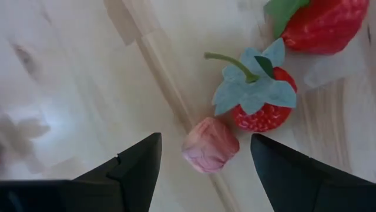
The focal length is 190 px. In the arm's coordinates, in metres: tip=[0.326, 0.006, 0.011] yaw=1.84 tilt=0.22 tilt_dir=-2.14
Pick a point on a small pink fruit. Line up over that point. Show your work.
Small pink fruit: pixel (209, 152)
Spot straight below the gripper: (207, 141)
Error right in the picture ≈ 0.002 m
Error up in the picture ≈ -0.003 m
Picture right, in the arm's axes = (cos(yaw), sin(yaw)) = (cos(1.84), sin(1.84)) = (-0.266, 0.964)
Picture up, in the arm's axes = (-sin(yaw), cos(yaw)) = (-0.964, -0.266)
Move = error right * picture right + error up * picture up = 0.002 * (-0.266, 0.964) + (-0.003) * (-0.964, -0.266) = (0.002, 0.003) m
Goal = tip + move = (0.326, 0.006) + (0.002, 0.003) = (0.328, 0.009) m
Length of the move = sqrt(0.002^2 + 0.003^2) = 0.004 m
Lined up before moving (within 0.02 m)? 0.004 < 0.02, so yes
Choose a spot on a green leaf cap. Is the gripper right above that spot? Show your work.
Green leaf cap: pixel (251, 93)
Spot straight below the gripper: (207, 141)
Error right in the picture ≈ 0.020 m
Error up in the picture ≈ 0.030 m
Picture right, in the arm's axes = (cos(yaw), sin(yaw)) = (cos(1.84), sin(1.84)) = (-0.266, 0.964)
Picture up, in the arm's axes = (-sin(yaw), cos(yaw)) = (-0.964, -0.266)
Move = error right * picture right + error up * picture up = 0.020 * (-0.266, 0.964) + 0.030 * (-0.964, -0.266) = (-0.034, 0.011) m
Goal = tip + move = (0.326, 0.006) + (-0.034, 0.011) = (0.292, 0.017) m
Length of the move = sqrt((-0.034)^2 + 0.011^2) = 0.036 m
Lined up (within 0.02 m)? 0.036 >= 0.02, so no
